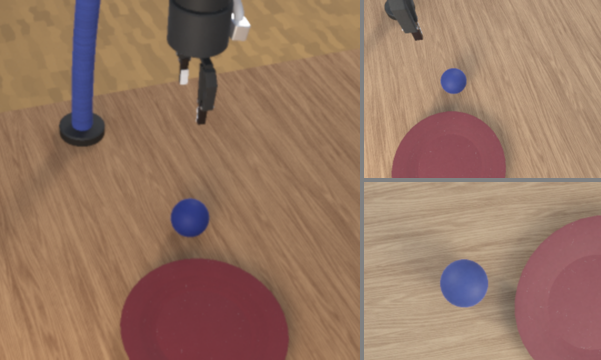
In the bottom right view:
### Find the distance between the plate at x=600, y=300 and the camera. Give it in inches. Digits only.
16.0

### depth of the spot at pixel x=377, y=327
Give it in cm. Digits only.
38.3

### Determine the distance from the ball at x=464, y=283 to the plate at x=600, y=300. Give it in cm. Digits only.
22.2

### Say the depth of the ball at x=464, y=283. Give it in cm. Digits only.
32.6

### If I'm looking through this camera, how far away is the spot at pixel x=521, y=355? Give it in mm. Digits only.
401

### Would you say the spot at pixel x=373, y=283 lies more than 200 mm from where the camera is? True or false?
true

